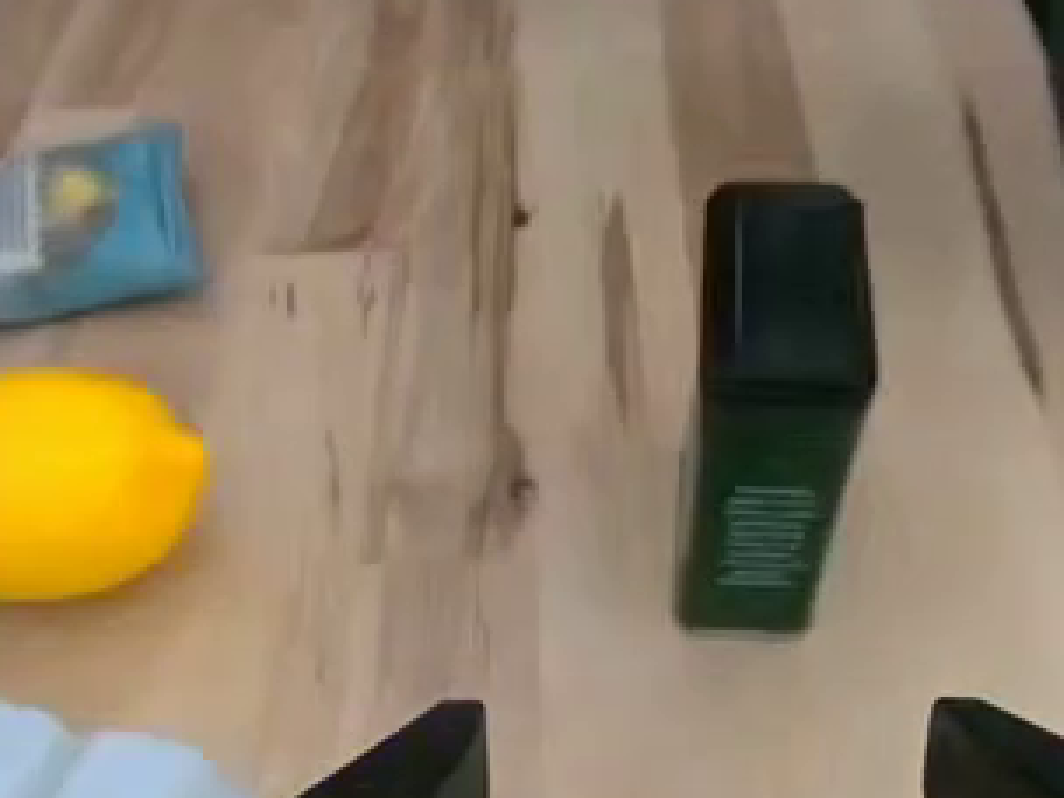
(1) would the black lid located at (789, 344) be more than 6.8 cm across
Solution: No
